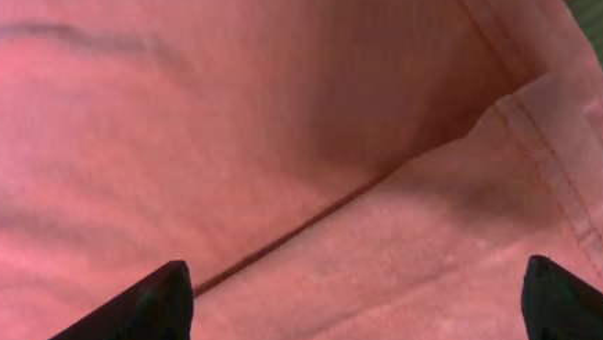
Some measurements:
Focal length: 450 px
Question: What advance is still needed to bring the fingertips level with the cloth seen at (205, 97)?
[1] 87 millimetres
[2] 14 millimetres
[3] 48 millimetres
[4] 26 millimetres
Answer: [1] 87 millimetres

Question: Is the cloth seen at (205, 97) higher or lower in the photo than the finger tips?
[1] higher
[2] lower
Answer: [1] higher

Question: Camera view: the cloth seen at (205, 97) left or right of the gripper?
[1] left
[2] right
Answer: [1] left

